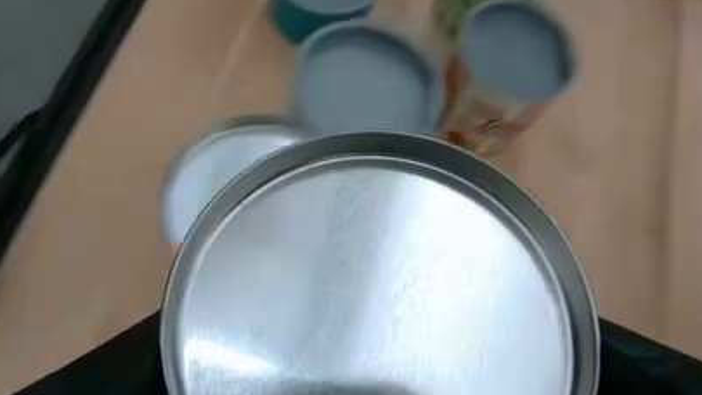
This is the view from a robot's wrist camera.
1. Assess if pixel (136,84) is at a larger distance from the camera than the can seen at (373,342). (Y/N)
Y
